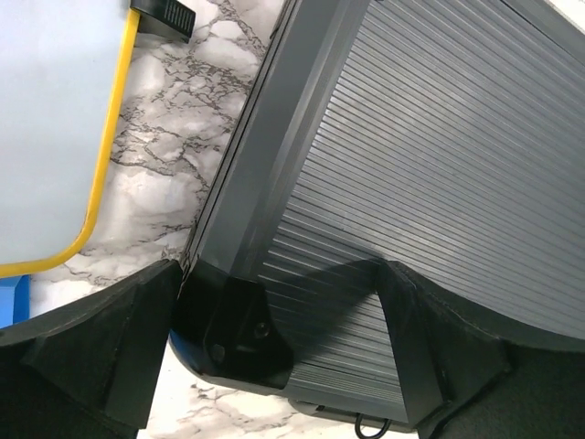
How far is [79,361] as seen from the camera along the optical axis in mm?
79

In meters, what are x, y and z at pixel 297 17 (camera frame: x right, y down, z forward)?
(0.001, -0.070, 0.121)

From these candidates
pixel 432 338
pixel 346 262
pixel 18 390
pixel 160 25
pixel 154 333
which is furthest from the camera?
pixel 160 25

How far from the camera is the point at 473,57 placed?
145 millimetres

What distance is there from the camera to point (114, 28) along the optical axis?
16.3 centimetres

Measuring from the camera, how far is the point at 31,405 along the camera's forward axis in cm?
6.5

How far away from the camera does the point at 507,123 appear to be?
6.08 inches

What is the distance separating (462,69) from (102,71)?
0.159m

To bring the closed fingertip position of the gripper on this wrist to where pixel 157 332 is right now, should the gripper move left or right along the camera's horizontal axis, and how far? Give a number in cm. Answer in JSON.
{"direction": "left", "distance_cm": 4.1}

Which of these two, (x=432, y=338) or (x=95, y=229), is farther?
(x=95, y=229)

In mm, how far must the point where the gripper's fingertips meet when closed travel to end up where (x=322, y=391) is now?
56

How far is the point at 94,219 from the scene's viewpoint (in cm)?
18.7

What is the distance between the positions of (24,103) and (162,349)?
111 mm

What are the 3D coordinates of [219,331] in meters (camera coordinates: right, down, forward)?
(-0.028, 0.039, 0.130)

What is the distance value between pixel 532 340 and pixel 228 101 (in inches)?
7.68

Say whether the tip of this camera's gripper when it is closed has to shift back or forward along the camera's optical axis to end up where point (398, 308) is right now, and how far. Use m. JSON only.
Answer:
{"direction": "back", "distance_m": 0.026}

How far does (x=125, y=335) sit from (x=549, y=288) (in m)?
0.195

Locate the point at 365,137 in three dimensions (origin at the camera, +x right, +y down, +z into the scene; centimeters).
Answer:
(2.6, -3.3, 13.6)

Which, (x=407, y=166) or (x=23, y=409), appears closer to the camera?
(x=23, y=409)

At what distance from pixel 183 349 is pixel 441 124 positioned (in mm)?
135

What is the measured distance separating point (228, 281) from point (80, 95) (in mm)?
111

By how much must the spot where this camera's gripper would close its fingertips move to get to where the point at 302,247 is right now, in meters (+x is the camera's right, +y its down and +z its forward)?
(0.009, -0.010, -0.013)

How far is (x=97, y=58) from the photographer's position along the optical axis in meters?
0.161

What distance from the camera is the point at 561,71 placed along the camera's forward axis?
16.0 centimetres

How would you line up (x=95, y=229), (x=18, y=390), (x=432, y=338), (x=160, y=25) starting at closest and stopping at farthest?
(x=18, y=390) < (x=432, y=338) < (x=160, y=25) < (x=95, y=229)

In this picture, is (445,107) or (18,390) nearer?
(18,390)

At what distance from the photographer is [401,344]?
121mm
